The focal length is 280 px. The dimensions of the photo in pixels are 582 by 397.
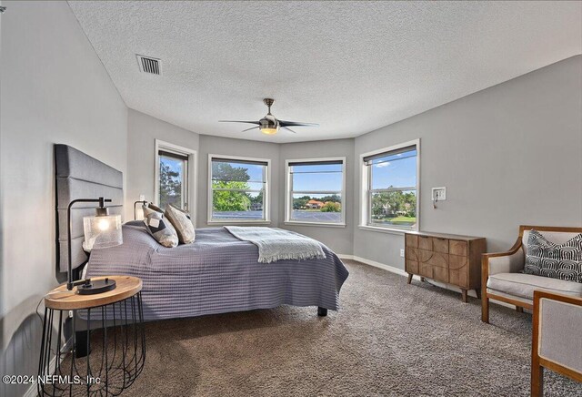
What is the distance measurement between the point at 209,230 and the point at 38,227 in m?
2.16

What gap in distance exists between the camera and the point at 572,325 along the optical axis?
56.7 inches

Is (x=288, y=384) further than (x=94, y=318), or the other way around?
(x=94, y=318)

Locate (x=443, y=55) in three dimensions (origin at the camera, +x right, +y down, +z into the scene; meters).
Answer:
(1.39, -1.30, 2.59)

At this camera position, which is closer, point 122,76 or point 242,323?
point 242,323

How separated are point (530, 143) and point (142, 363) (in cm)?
400

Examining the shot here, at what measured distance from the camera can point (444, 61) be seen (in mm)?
2684

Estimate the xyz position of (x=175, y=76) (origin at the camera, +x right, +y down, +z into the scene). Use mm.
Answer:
(-1241, -1310, 3049)

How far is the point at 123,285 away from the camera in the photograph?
1.63 metres

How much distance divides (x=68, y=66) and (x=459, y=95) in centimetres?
399

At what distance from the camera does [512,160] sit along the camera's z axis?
309cm

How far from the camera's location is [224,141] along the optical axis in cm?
566

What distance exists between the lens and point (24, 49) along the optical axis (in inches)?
57.5

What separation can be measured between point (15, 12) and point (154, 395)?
2.11 metres

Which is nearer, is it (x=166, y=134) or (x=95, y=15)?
(x=95, y=15)

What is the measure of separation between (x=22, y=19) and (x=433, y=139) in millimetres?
4272

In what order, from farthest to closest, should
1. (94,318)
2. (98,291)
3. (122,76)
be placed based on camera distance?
(122,76) → (94,318) → (98,291)

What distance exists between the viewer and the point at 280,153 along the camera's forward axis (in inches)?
242

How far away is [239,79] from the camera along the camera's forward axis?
310 centimetres

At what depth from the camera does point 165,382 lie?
1.70 m

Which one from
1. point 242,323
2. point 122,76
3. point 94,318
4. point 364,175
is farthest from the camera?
point 364,175

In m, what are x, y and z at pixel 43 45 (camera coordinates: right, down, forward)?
(-1.45, -0.90, 1.66)

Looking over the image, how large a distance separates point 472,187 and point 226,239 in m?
3.01
